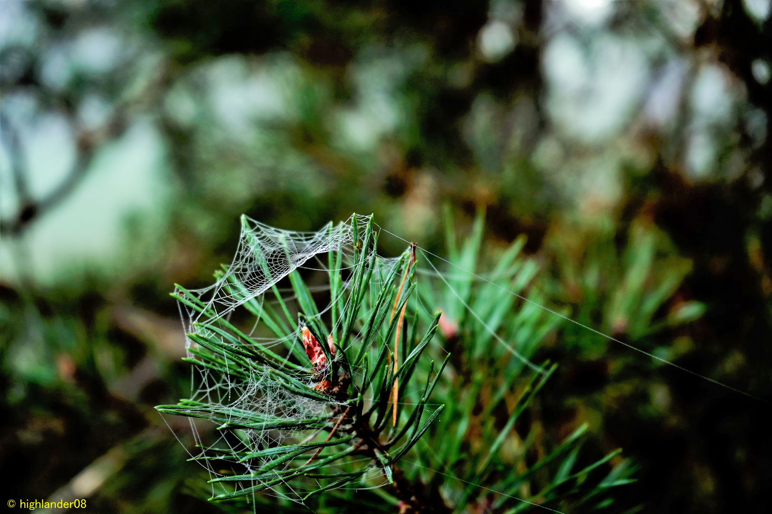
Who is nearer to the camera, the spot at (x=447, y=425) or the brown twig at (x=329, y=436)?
brown twig at (x=329, y=436)
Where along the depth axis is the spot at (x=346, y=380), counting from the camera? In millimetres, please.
113
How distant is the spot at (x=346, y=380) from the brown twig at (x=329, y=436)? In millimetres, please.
12
